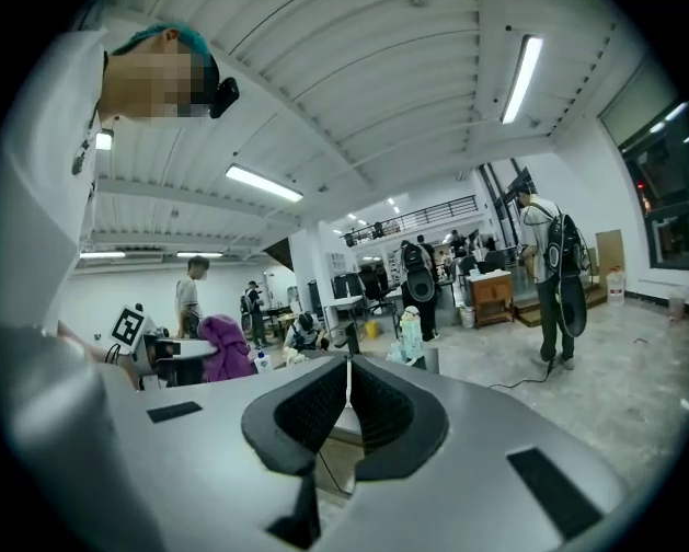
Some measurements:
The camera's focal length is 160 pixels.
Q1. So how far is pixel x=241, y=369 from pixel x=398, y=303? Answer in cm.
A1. Just about 300 centimeters.

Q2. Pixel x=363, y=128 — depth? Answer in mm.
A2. Maybe 1613 millimeters.

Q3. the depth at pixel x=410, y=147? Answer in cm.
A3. Maybe 201 centimeters.

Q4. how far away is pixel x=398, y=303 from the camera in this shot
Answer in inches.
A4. Its depth is about 117 inches.

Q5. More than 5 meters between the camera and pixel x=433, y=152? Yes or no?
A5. No

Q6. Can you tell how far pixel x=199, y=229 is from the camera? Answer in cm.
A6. About 290 centimeters from the camera.

